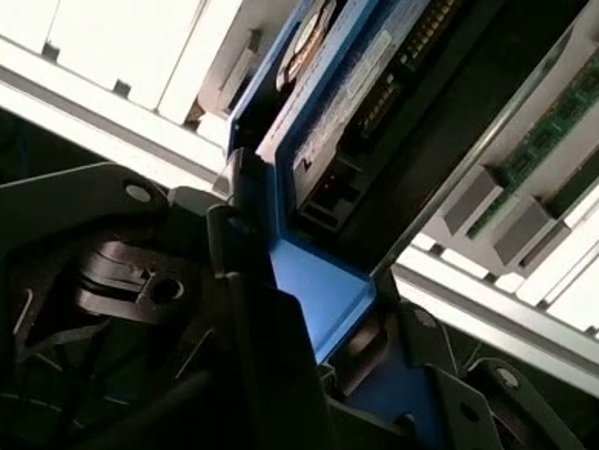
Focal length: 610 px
<question>depth check: the disk located at x=363, y=80 vs the point at x=112, y=120, which is farther</question>
<answer>point at x=112, y=120</answer>
<question>depth check: the point at x=49, y=364 vs the point at x=529, y=175, which is farther</question>
<answer>point at x=49, y=364</answer>
<question>depth check: the point at x=37, y=413 vs the point at x=188, y=355, which is farther</question>
<answer>point at x=37, y=413</answer>
<question>depth check: the point at x=237, y=71 vs the point at x=2, y=291, which is farther</question>
<answer>point at x=237, y=71</answer>
<question>What's the spatial distance between the point at x=37, y=413 and the disk located at x=363, y=80? [cm] Roughly is fine. Number only.</question>
<answer>162</answer>
